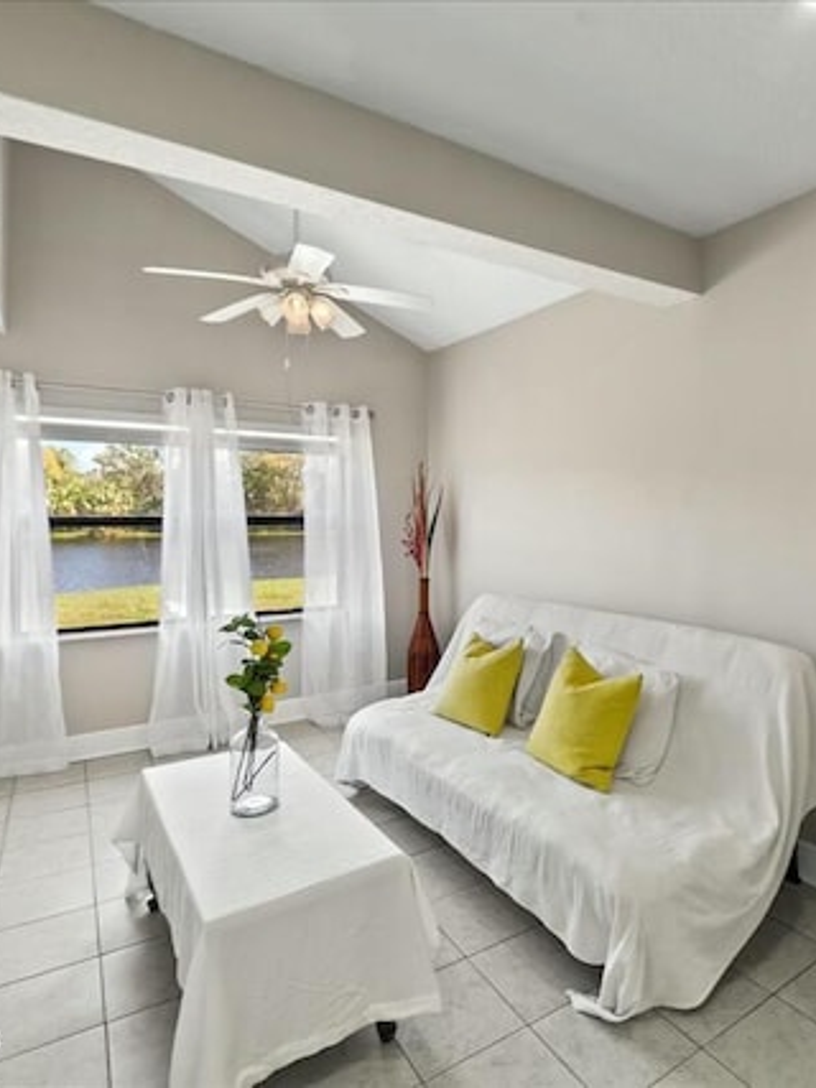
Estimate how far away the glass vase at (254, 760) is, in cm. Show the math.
Edge pixels: (252, 715), (252, 818)
True size ≈ 33.4 cm
Size in pixels = 818 - 715 = 103 px
Focal length ≈ 630 px
Depth = focal length · true size / size in pixels = 630 · 33.4 / 103 = 204.3 cm
